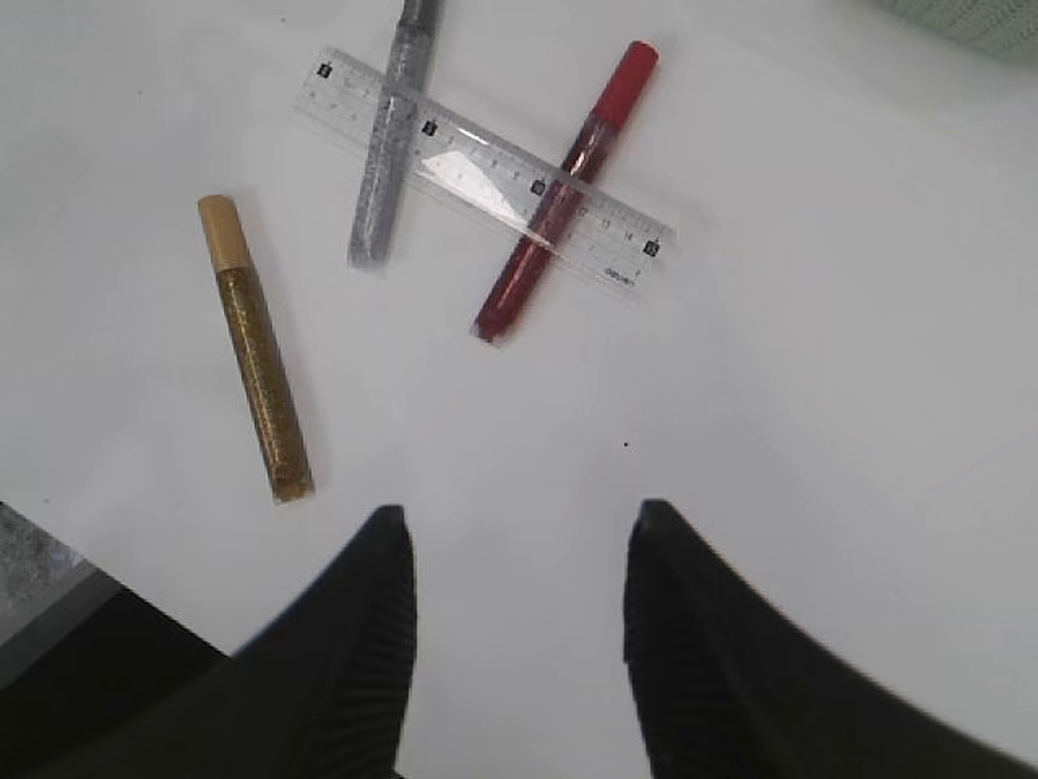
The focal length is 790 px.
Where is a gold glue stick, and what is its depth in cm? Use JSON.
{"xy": [265, 380], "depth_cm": 32.4}
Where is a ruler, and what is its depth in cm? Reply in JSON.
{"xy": [466, 166], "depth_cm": 31.4}
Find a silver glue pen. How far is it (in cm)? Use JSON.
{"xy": [386, 163], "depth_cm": 31.9}
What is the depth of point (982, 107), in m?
0.298
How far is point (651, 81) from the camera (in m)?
0.318
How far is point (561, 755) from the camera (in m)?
0.314
